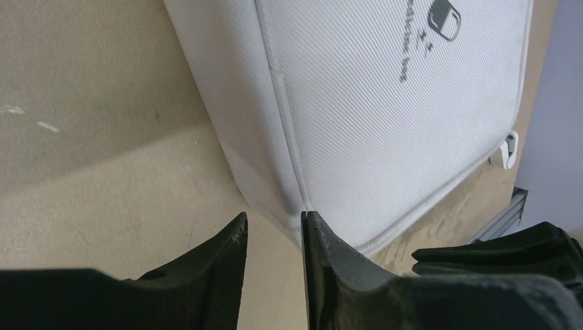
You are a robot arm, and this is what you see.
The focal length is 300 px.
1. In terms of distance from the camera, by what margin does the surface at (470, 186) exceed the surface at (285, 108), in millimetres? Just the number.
360
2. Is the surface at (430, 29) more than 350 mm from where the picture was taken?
No.
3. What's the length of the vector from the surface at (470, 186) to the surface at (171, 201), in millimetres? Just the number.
473
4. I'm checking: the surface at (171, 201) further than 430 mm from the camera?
No.
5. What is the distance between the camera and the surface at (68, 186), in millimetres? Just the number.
165
